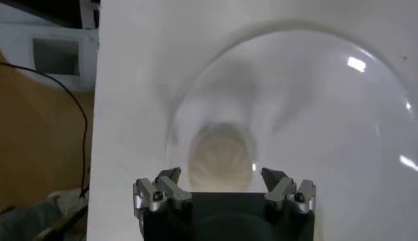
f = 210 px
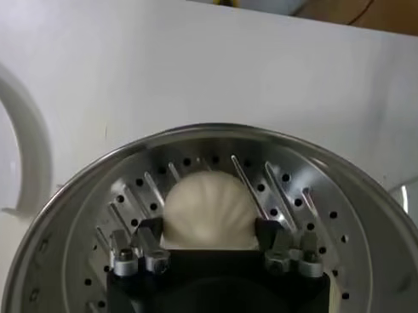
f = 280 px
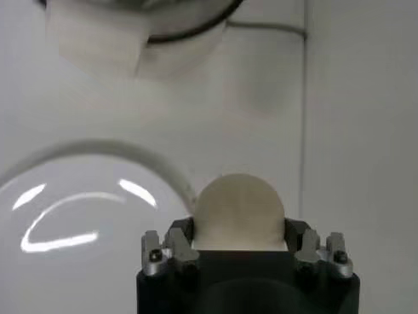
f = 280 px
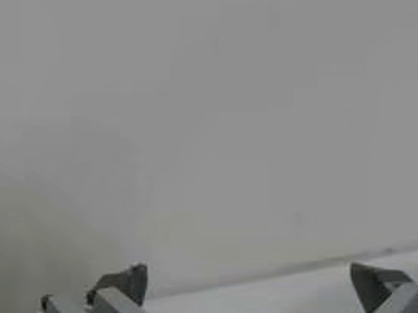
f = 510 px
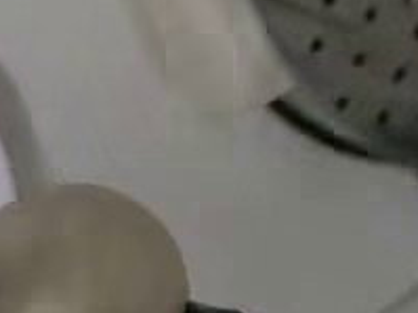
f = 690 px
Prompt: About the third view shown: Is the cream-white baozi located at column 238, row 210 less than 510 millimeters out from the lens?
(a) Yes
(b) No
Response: a

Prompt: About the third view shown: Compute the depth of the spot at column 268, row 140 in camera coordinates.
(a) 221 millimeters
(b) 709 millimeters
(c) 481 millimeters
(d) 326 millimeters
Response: c

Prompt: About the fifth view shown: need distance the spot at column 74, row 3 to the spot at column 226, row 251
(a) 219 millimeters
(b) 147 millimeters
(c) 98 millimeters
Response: a

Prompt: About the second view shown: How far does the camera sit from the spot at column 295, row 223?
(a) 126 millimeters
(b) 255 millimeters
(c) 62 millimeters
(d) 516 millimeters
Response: b

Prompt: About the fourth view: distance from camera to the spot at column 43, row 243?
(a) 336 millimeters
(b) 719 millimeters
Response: b

